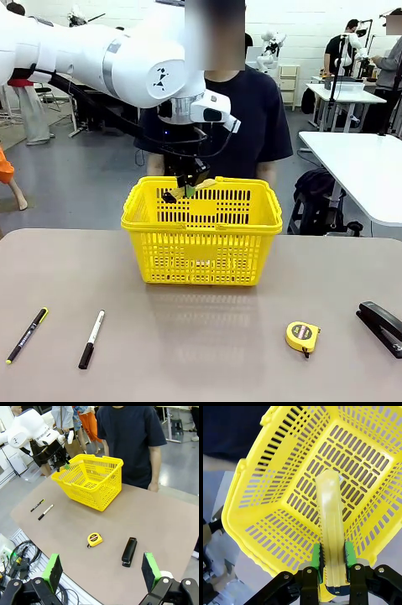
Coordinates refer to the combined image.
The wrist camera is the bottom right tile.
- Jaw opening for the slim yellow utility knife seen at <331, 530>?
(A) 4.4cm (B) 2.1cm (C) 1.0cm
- (B)
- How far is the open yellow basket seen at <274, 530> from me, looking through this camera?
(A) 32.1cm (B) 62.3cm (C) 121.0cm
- (A)
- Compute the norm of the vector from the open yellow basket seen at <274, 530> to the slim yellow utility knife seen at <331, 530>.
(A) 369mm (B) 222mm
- (B)
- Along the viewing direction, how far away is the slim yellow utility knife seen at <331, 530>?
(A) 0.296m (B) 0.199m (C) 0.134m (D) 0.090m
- (C)
